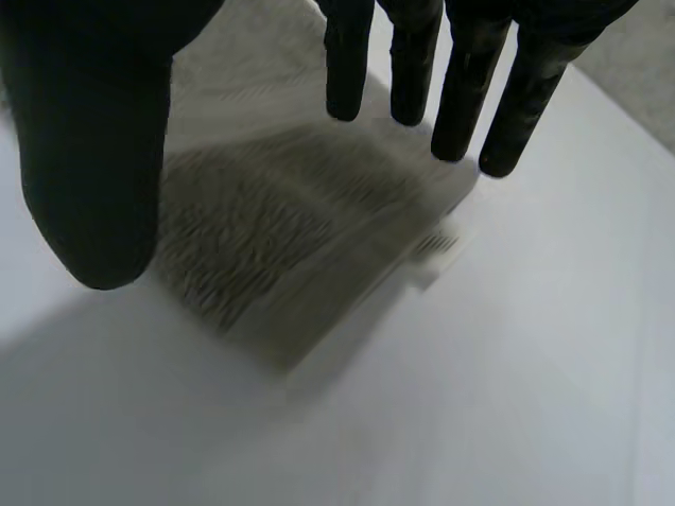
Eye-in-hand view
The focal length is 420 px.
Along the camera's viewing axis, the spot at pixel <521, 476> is 6.5in out.
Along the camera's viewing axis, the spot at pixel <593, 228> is 12.6in out.
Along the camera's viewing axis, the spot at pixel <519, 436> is 6.9in out.
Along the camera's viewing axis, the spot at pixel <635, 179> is 17.2in out.
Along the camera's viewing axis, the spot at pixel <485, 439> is 6.6in out.
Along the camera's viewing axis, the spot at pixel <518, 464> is 6.6in out.
